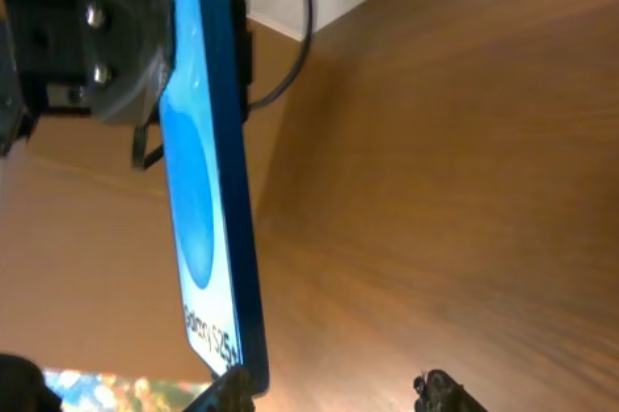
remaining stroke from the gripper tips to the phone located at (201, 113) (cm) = 4.4
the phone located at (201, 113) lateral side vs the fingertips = left
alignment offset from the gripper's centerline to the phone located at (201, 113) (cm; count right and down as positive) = [-3.8, -5.3]
